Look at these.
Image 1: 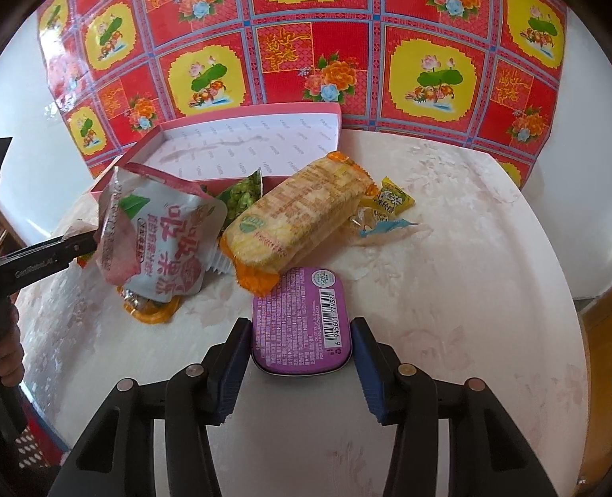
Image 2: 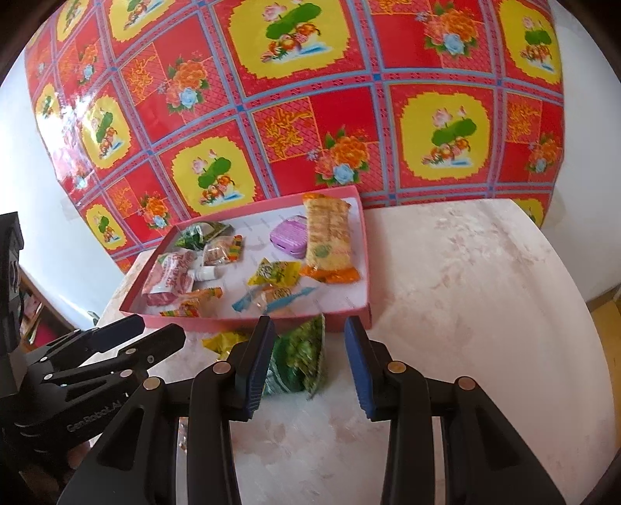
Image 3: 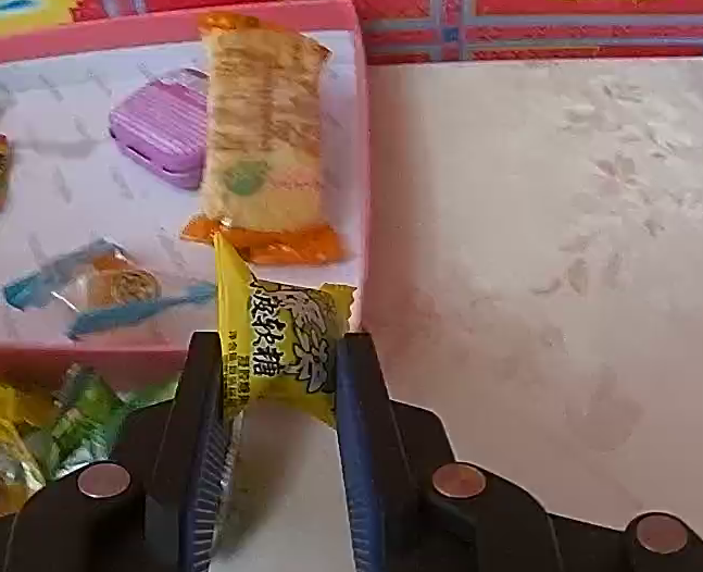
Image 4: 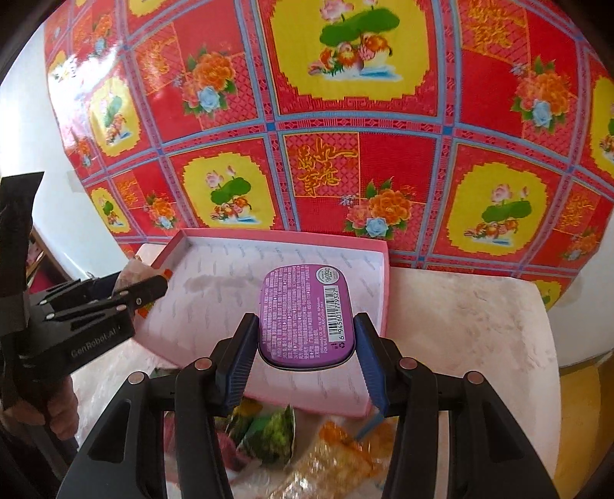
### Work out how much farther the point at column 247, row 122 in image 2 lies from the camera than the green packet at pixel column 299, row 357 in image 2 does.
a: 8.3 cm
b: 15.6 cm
a

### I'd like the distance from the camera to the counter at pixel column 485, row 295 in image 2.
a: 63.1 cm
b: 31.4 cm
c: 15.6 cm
c

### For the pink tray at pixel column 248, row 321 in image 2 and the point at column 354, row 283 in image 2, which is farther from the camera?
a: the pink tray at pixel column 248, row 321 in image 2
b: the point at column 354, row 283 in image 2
b

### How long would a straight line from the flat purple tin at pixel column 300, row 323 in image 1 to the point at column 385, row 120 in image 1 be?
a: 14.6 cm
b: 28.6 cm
b

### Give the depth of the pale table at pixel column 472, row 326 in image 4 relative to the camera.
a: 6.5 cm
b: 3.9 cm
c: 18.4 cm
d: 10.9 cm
c

